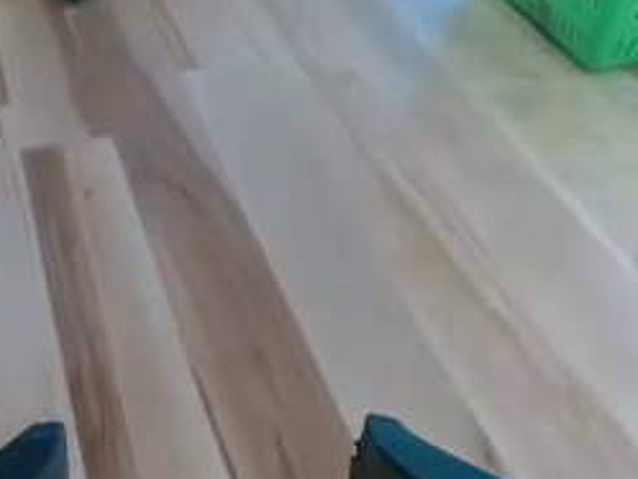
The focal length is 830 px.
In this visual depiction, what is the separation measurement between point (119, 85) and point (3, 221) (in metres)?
0.116

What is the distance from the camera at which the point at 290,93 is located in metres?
0.430

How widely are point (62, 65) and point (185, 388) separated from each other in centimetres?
22.6

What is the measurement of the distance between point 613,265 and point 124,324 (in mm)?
194

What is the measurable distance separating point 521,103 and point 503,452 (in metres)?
0.211

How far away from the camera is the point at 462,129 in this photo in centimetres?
42.0

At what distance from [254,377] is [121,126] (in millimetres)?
164

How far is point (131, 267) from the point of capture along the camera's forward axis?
324mm

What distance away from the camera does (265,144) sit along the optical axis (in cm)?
39.6

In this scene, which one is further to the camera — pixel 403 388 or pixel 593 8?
pixel 593 8

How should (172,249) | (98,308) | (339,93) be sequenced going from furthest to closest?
(339,93) > (172,249) > (98,308)

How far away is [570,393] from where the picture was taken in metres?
0.305

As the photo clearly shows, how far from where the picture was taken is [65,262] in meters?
0.322

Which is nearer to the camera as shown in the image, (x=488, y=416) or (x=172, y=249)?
(x=488, y=416)

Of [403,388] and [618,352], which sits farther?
[618,352]

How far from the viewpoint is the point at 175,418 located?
273 mm

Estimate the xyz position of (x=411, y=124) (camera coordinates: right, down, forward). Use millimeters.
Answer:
(40, -54, 420)

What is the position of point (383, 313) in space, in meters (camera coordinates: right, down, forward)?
(0.022, 0.028, 0.323)

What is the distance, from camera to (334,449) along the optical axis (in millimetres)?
273

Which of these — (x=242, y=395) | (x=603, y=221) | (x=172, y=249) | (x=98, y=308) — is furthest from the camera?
(x=603, y=221)

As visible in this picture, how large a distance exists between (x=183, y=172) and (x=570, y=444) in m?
0.191

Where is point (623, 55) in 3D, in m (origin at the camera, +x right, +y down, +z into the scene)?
(0.146, -0.090, 0.464)

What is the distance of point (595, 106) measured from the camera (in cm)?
44.5
